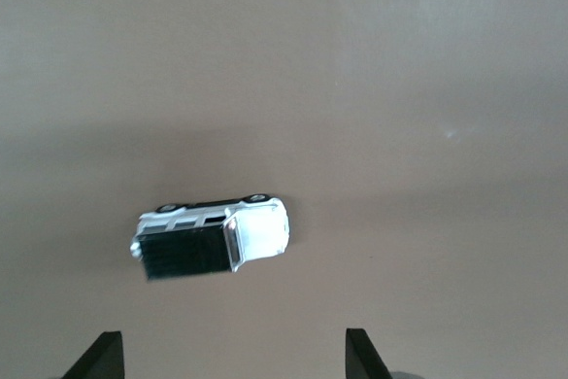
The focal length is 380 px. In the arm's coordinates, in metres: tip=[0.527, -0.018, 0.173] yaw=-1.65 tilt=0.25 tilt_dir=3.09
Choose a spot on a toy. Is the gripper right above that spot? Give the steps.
Toy: pixel (212, 241)
Spot straight below the gripper: (245, 213)
Error right in the picture ≈ -0.024 m
Error up in the picture ≈ -0.012 m
Picture right, in the arm's axes = (cos(yaw), sin(yaw)) = (cos(-1.65), sin(-1.65)) = (-0.079, -0.997)
Picture up, in the arm's axes = (-sin(yaw), cos(yaw)) = (0.997, -0.079)
Move = error right × picture right + error up × picture up = -0.024 × (-0.079, -0.997) + (-0.012) × (0.997, -0.079) = (-0.010, 0.025) m
Target = tip + move = (0.527, -0.018) + (-0.010, 0.025) = (0.517, 0.007) m
Distance to move = √((-0.010)² + 0.025²) = 0.027 m
Lined up (within 0.02 m)? 0.027 ≥ 0.02, so no
